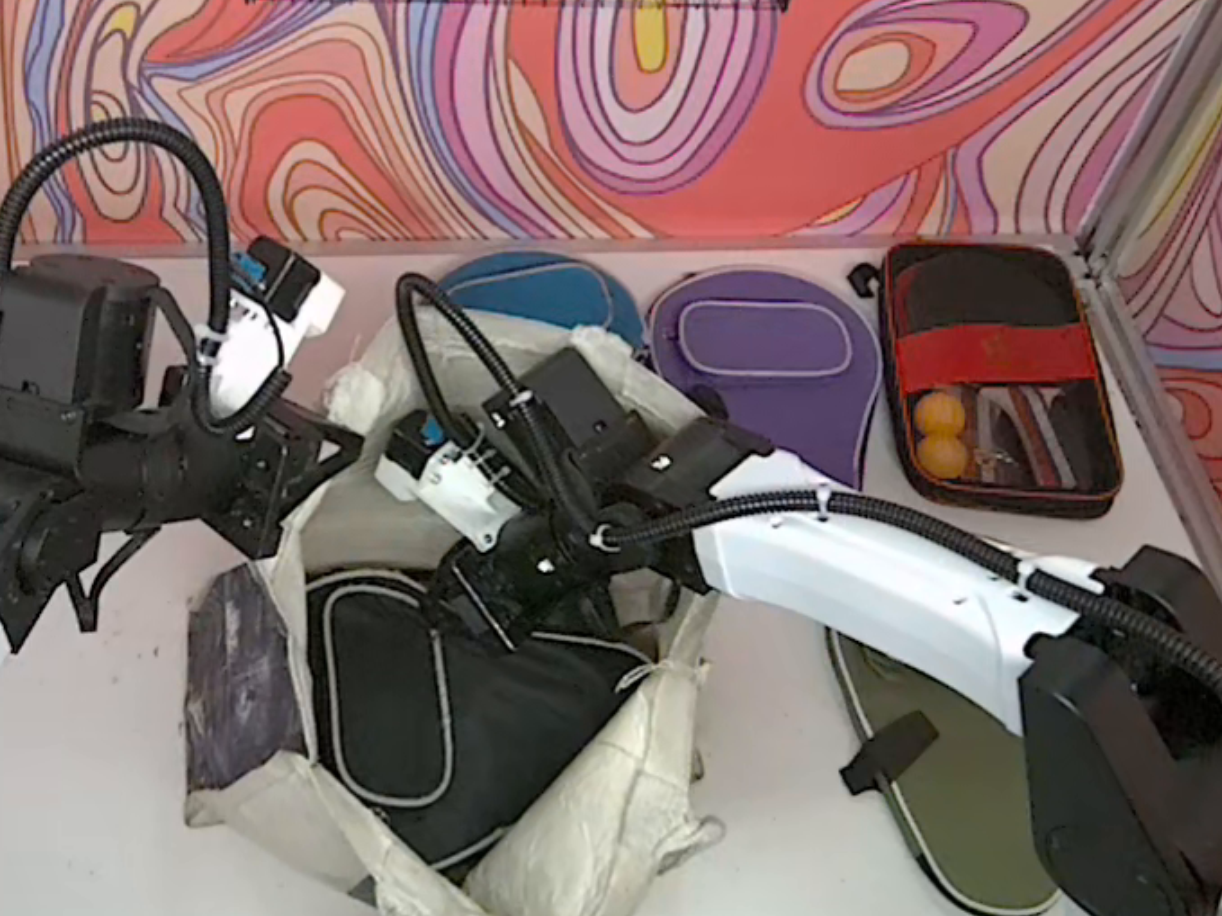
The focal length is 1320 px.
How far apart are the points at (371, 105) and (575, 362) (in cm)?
49.9
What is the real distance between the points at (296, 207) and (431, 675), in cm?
53.4
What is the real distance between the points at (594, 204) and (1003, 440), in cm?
41.2
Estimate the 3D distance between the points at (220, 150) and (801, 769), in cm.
70.0
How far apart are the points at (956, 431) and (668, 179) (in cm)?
33.5
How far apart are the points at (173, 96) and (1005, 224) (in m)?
0.79
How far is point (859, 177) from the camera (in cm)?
121.1
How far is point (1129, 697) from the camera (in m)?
0.48
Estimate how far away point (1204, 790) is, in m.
0.50
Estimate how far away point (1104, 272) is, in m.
1.26
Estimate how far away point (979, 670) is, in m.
0.52
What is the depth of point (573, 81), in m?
1.14
